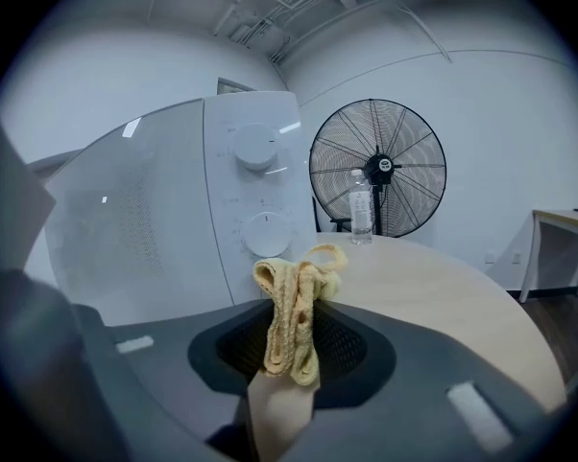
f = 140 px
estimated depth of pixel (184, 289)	12.0 cm
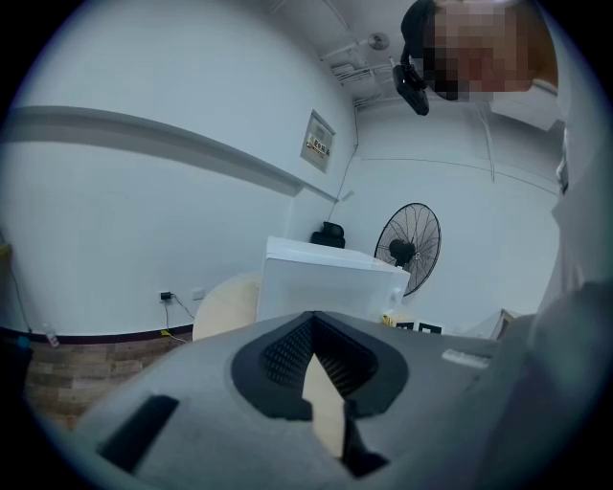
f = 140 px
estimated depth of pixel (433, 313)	119.6 cm
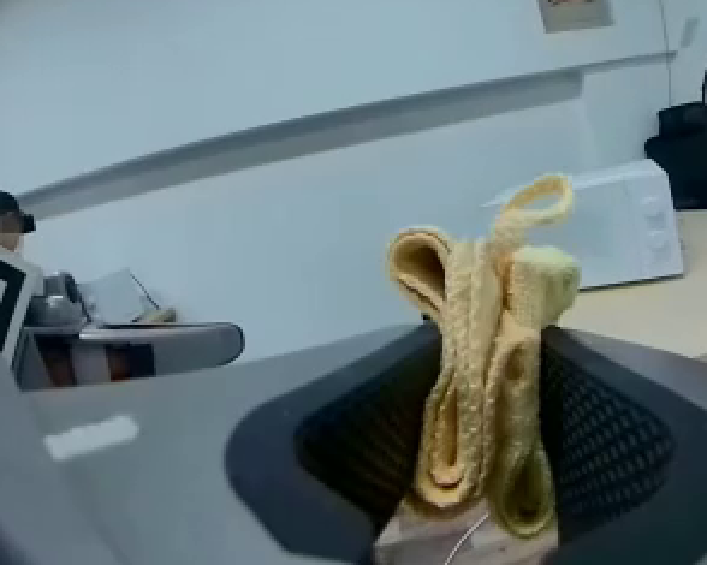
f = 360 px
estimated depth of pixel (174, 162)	190.1 cm
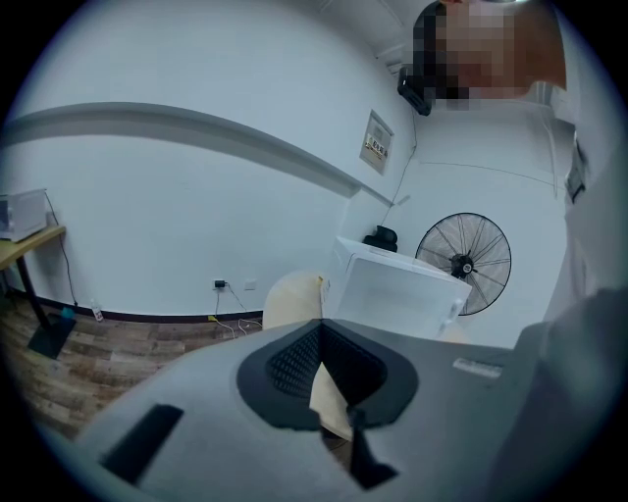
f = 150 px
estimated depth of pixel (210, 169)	75.0 cm
